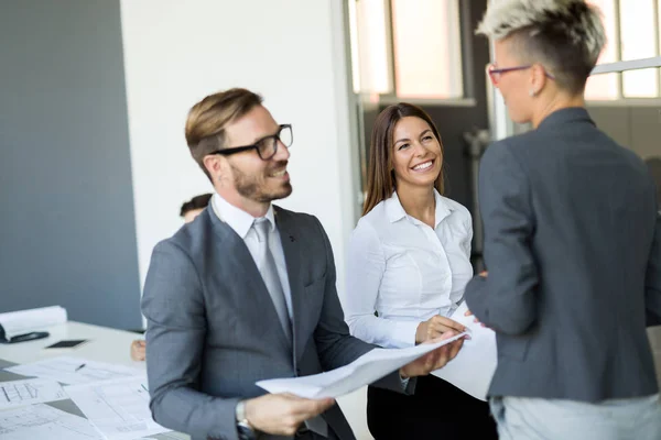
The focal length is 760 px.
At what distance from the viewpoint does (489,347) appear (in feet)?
5.78

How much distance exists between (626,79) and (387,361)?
7.65ft

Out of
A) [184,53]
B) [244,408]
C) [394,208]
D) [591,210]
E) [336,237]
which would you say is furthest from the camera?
[184,53]

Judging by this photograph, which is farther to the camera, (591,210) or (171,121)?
(171,121)

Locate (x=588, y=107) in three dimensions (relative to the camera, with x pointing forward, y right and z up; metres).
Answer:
(3.31, 1.13, 0.50)

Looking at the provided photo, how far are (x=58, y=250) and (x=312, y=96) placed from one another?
2335 millimetres

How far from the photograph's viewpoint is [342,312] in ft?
6.04

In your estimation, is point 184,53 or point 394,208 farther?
point 184,53

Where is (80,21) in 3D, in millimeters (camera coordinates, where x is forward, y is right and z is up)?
(5805, -1918, 1528)

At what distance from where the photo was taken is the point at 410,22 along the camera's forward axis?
597 centimetres

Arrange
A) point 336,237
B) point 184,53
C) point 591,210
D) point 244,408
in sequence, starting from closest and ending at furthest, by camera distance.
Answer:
point 591,210 < point 244,408 < point 336,237 < point 184,53

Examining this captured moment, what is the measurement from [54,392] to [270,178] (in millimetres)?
1200

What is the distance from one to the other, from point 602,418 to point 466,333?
20.8 inches

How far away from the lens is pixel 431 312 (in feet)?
7.16

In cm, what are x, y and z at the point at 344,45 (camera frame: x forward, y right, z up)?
(465, 8, 108)

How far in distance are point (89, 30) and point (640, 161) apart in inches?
210

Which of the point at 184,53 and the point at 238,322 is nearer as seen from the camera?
the point at 238,322

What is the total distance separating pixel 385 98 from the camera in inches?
209

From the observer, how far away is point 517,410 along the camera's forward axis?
1296mm

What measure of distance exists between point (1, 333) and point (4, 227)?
88.0 inches

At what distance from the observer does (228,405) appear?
4.85 feet

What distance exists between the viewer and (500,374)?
1299 millimetres

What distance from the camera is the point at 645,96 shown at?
3164mm
